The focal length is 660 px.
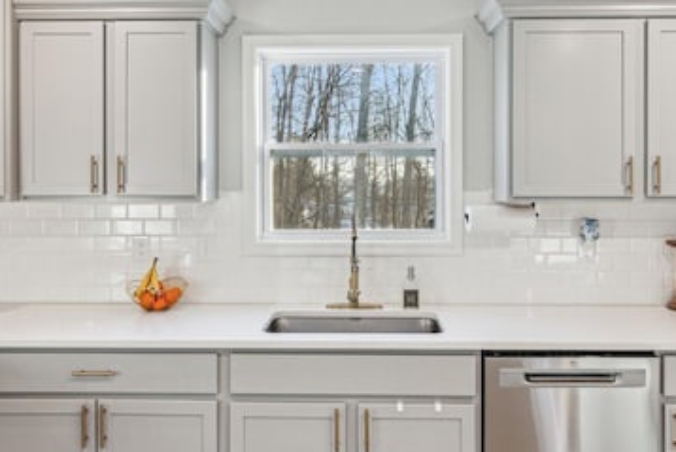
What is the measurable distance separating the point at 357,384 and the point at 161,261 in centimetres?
119

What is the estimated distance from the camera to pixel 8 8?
2.62 metres

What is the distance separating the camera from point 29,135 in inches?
107

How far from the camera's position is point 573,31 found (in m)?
2.62

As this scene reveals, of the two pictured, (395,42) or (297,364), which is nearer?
(297,364)

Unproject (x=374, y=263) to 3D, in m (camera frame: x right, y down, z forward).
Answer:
(0.17, 0.17, 3.05)

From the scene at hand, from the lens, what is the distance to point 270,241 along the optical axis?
309 centimetres

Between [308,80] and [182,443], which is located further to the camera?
[308,80]

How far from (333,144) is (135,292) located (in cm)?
111

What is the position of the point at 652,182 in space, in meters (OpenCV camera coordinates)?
(1.28, -0.18, 2.65)

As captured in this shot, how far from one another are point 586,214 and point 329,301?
4.07ft

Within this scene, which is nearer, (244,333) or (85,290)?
(244,333)

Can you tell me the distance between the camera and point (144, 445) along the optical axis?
2.46 m

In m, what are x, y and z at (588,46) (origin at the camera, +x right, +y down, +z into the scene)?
(1.02, -0.73, 2.62)

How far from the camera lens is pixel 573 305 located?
301 cm

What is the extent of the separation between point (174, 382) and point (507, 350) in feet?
3.92

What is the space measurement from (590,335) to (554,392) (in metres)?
0.25

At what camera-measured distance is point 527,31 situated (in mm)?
2632

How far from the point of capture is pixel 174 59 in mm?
2688

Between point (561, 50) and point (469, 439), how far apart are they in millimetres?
1559

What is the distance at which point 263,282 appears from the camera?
3.07 m
